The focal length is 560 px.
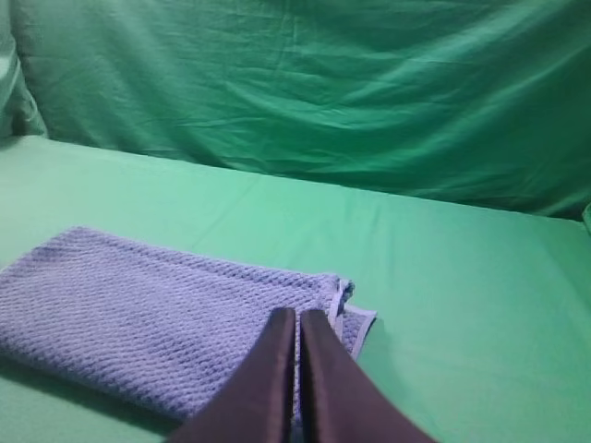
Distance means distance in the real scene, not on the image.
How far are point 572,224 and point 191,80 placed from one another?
61.5 centimetres

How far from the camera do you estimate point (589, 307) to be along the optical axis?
59.9 centimetres

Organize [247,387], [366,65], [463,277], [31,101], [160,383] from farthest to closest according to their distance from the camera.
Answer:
[31,101] → [366,65] → [463,277] → [160,383] → [247,387]

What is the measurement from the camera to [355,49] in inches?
32.08

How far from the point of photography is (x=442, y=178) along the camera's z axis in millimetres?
839

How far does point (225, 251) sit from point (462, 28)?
42.5cm

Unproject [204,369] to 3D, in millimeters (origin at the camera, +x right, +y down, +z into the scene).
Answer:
(-68, 111, 475)

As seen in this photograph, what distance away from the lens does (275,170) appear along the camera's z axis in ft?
3.109

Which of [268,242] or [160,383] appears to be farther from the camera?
[268,242]

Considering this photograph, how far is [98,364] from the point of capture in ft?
1.561

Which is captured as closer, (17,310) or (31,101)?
(17,310)

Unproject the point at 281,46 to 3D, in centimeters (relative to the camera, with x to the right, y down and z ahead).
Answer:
(-0.7, -29.0, 85.4)

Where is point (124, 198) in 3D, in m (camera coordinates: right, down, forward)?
(-0.233, -0.056, 0.811)

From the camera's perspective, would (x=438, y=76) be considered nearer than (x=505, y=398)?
No

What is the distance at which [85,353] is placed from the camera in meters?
0.486

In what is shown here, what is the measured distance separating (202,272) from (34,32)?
2.161 ft

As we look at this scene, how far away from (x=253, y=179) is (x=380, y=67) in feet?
0.825

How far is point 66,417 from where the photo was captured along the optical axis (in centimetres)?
45.2

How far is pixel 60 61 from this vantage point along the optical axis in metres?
0.998

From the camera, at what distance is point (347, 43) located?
2.676ft

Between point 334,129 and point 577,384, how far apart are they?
51.5 centimetres

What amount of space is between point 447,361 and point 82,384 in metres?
0.323

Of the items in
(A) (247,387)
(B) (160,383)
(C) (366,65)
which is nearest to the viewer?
(A) (247,387)
